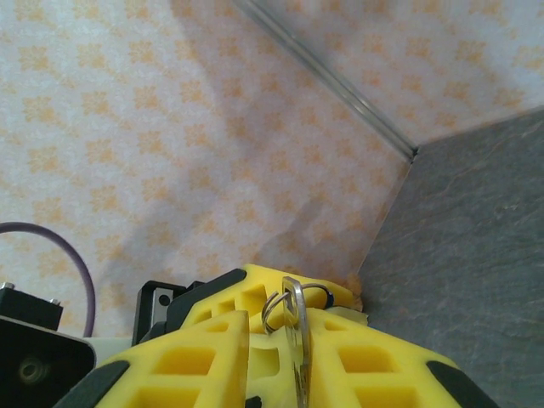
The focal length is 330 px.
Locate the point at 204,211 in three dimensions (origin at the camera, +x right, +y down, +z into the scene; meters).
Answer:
(-0.150, 0.021, 0.705)

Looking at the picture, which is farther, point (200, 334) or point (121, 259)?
point (121, 259)

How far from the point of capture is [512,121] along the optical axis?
25.30 inches

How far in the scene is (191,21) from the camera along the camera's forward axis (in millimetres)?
724

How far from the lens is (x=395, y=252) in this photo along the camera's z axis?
2.253 ft

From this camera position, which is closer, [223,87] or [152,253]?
[152,253]

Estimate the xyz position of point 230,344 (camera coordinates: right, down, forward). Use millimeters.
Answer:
(-10, 31, 71)

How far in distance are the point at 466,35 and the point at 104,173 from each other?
2.339 ft

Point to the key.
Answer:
(296, 340)

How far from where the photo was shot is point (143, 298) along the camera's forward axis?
0.16 meters

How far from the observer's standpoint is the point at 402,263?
0.65m

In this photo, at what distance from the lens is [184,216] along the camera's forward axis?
0.69 metres

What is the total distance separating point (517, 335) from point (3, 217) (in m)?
0.80

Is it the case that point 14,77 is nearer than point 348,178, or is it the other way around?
point 14,77

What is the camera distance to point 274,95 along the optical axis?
30.95 inches

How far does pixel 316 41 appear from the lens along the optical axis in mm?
781

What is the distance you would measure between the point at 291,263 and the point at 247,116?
355mm

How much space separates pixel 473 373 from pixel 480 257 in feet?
0.58
